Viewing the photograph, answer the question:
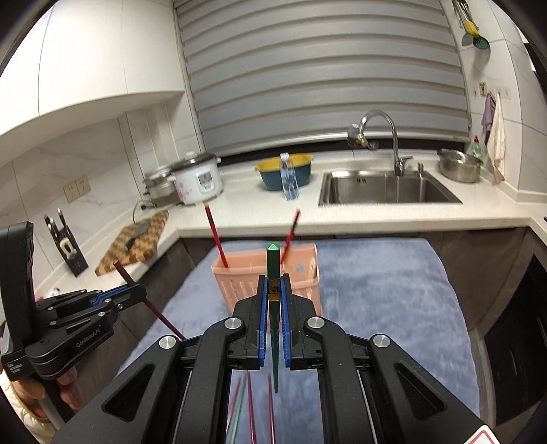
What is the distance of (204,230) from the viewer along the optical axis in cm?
78.1

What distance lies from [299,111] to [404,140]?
61.9 cm

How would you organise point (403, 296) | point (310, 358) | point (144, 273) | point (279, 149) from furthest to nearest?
point (279, 149) → point (144, 273) → point (403, 296) → point (310, 358)

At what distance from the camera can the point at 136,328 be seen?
22.92 inches

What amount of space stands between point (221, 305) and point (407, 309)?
0.419m

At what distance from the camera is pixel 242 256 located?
40.6 centimetres

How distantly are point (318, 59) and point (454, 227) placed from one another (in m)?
1.019

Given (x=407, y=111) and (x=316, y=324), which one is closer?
(x=316, y=324)

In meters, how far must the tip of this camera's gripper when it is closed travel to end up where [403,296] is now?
0.378

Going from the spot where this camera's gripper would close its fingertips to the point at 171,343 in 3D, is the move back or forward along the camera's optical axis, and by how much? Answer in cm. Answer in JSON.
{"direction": "back", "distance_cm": 6.7}

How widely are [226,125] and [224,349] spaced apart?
132.5cm

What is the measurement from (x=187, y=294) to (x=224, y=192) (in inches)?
27.37

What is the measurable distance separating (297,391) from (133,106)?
57.59 inches

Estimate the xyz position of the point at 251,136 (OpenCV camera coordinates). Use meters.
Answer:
(-0.136, -0.552, 1.169)

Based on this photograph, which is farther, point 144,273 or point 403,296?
point 144,273

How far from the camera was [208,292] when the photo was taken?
20.96 inches

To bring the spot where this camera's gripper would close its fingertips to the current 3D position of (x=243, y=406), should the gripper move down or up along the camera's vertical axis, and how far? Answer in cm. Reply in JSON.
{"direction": "down", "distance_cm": 25.3}

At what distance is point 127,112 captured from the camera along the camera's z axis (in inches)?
36.27

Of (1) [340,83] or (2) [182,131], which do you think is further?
(2) [182,131]

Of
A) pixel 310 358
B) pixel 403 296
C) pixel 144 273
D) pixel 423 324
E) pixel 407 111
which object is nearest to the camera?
pixel 310 358

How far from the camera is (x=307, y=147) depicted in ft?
3.795

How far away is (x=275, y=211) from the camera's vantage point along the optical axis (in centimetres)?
76.5

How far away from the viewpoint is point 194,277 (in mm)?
602

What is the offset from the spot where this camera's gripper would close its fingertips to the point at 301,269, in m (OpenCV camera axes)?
(0.049, 0.040, 0.269)

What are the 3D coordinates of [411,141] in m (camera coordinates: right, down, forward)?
(0.785, -0.504, 0.953)

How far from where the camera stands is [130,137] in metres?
1.005

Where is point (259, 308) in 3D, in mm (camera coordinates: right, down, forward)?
(-6, 35, 89)
